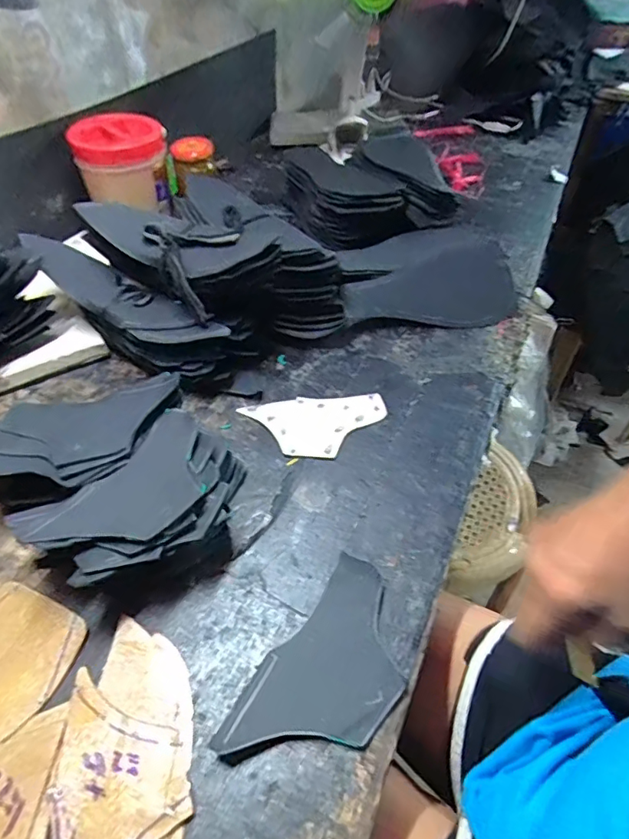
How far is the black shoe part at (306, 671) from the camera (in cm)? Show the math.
Endpoints: (370, 563), (228, 763)
Physical span ≈ 16.2 cm
Span in pixels = √((370 - 228)² + (763 - 563)²) = 245 px
Focal length ≈ 510 px
Distance from the camera = focal length × physical span / span in pixels = 510 × 16.2 / 245 = 33.7 cm
